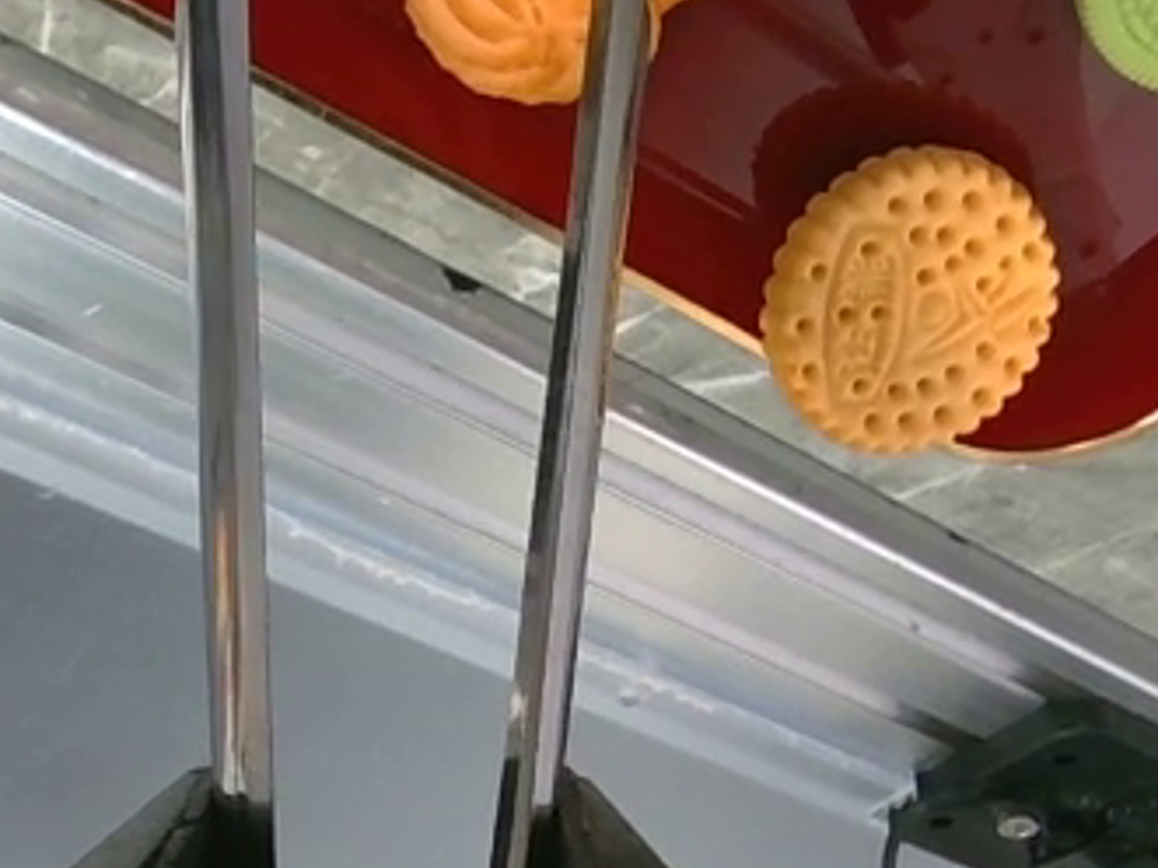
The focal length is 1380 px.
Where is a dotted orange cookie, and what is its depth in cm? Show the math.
Pixel: (911, 288)
Edges: (802, 410), (1024, 187)
Size in the image = sqrt((1024 - 802)^2 + (410 - 187)^2) = 315 px
True size ≈ 4.7 cm
Distance = focal length * true size / size in the image = 1380 * 4.7 / 315 = 20.6 cm
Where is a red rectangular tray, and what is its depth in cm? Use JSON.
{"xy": [855, 26], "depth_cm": 20.1}
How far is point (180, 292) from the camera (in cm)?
25.8
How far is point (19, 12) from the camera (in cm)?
21.7
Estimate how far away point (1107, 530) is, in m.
0.287
